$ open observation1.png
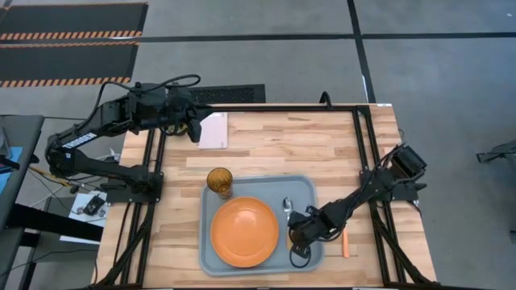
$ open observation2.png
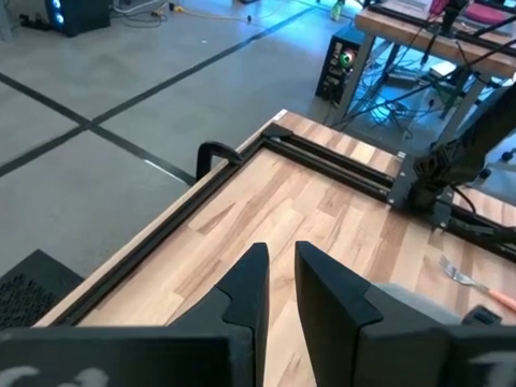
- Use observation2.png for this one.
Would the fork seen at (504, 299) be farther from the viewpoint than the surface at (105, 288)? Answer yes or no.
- yes
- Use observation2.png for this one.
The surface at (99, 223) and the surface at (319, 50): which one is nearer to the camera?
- The surface at (99, 223).
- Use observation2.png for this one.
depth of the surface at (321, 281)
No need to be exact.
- Around 0.08 meters.
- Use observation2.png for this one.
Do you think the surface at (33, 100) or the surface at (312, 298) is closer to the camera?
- the surface at (312, 298)
